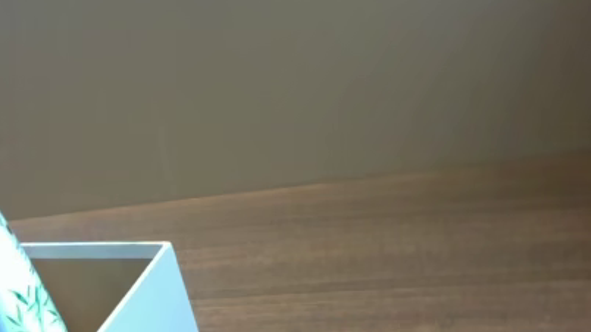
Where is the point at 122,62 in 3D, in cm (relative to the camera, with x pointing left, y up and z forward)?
(20.9, 12.5, 57.3)

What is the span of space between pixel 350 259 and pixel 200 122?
10.50 inches

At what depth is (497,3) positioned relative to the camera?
0.53 metres

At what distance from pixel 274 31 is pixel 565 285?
383 millimetres

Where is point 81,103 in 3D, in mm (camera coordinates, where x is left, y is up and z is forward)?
(272, 79, 596)

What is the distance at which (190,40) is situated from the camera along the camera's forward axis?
0.56 meters

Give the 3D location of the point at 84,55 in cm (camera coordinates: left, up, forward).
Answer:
(25.5, 13.4, 57.0)

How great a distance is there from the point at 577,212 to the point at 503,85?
17.0 cm

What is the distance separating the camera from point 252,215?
0.57 m

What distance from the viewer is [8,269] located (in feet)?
1.06

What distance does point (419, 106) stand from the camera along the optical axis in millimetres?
584

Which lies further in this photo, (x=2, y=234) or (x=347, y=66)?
(x=347, y=66)

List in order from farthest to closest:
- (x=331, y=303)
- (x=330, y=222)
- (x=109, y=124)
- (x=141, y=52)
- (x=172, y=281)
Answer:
(x=109, y=124) → (x=141, y=52) → (x=330, y=222) → (x=331, y=303) → (x=172, y=281)

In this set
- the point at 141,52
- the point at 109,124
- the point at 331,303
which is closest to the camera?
the point at 331,303

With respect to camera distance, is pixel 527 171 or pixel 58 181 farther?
pixel 58 181

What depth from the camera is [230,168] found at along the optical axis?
0.62 m

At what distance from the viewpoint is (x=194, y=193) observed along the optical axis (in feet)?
2.11

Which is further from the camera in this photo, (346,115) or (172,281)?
(346,115)

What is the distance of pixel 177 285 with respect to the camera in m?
0.33

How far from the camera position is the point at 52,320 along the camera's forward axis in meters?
0.35

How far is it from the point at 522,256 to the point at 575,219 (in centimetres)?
8.5

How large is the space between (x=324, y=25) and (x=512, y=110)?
244 mm

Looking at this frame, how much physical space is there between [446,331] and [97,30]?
491 mm
